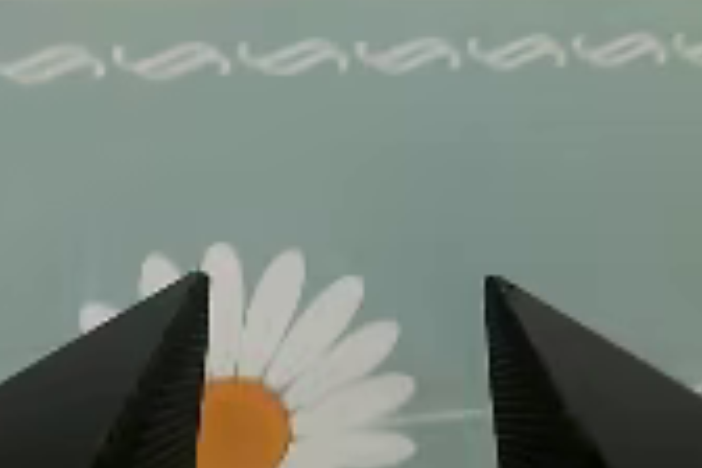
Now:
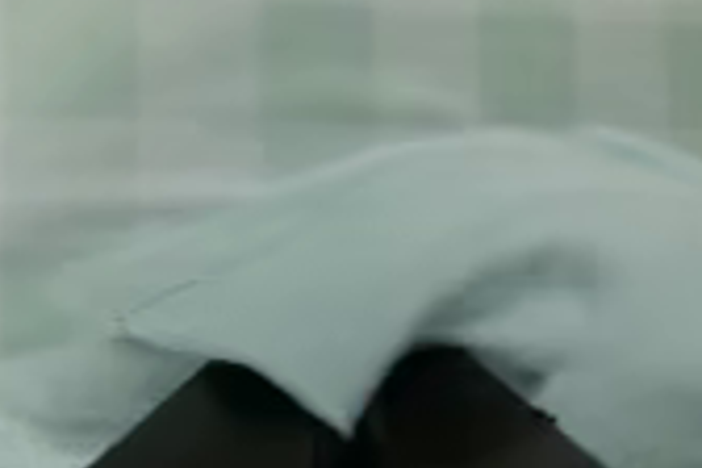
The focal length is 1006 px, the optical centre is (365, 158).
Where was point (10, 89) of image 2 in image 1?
out of view
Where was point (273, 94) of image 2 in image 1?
out of view
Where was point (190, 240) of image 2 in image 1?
out of view
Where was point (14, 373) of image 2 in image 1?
out of view
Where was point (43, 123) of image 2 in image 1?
out of view
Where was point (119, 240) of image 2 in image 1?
out of view
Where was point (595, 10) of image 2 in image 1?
out of view
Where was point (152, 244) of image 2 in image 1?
out of view
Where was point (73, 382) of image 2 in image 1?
out of view
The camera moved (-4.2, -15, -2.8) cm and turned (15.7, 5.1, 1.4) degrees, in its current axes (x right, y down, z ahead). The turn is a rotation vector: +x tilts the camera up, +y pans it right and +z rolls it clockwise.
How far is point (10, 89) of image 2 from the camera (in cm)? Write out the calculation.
In image 1: out of view, so can't triangulate
Estimated depth: about 29.5 cm
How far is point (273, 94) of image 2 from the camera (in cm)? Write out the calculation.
In image 1: out of view, so can't triangulate
Estimated depth: about 32.2 cm
